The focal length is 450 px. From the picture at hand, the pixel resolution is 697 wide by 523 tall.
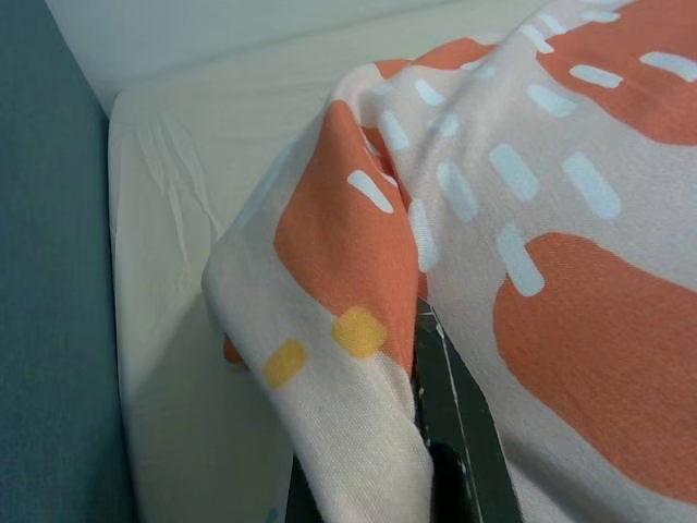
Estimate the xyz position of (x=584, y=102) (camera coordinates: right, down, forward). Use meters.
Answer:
(0.062, -0.042, 0.117)

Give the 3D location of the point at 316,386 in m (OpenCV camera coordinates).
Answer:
(-0.006, 0.021, 0.072)

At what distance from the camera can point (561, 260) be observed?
9.2 centimetres

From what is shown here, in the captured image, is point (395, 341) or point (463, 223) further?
point (463, 223)

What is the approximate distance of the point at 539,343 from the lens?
0.282ft

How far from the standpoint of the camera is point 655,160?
0.099 meters

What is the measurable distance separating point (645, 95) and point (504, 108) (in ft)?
0.115

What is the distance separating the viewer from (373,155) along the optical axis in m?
0.115

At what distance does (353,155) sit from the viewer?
0.107 m

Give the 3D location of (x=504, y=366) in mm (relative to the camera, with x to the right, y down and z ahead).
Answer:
(30, 21, 86)

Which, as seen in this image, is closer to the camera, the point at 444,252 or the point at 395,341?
the point at 395,341

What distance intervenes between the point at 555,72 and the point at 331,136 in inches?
2.86

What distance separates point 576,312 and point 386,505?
5.2 cm

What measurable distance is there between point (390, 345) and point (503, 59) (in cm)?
10.5

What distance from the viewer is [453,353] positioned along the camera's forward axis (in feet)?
0.269

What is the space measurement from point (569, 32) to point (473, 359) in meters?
0.120

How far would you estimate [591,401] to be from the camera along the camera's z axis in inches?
3.05

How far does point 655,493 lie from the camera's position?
0.068 metres

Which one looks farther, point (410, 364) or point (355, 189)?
point (355, 189)

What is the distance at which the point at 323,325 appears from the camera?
0.258 ft
